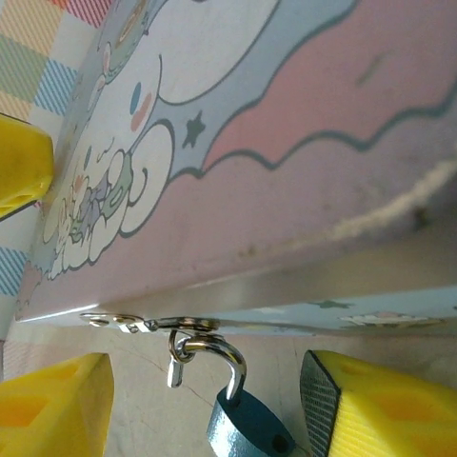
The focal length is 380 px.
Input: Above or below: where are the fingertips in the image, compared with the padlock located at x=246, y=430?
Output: above
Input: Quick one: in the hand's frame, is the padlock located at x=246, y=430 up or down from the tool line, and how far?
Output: down by 0.019 m
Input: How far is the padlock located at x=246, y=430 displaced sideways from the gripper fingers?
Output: right by 0.010 m
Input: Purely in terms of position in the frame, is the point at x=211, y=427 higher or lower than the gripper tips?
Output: lower
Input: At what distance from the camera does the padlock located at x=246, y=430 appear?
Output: around 0.099 m
